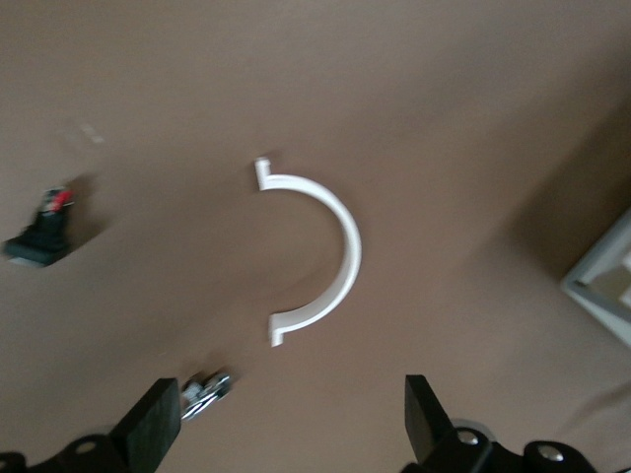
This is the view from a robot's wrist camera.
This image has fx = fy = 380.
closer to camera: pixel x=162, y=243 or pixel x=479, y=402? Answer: Pixel x=162, y=243
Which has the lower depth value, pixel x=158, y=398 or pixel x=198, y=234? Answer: Pixel x=158, y=398
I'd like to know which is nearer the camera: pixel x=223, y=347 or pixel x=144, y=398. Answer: Pixel x=144, y=398
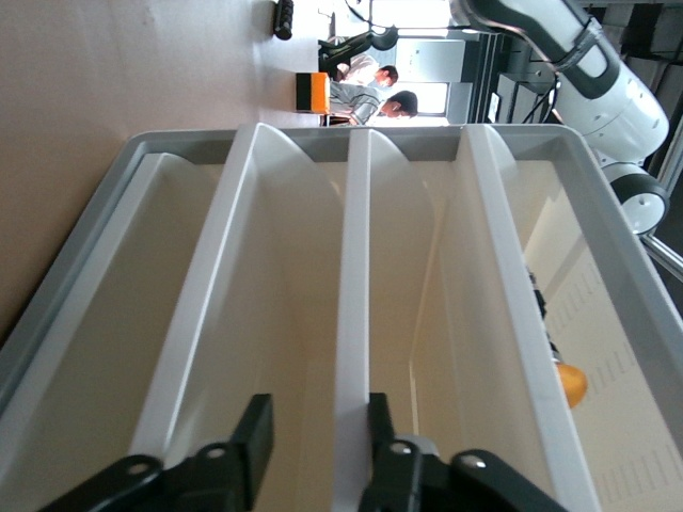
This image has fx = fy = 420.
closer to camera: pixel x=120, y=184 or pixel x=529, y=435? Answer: Pixel x=529, y=435
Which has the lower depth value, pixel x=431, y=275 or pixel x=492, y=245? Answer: Pixel x=492, y=245
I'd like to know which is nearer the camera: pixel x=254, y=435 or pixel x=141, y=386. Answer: Pixel x=254, y=435
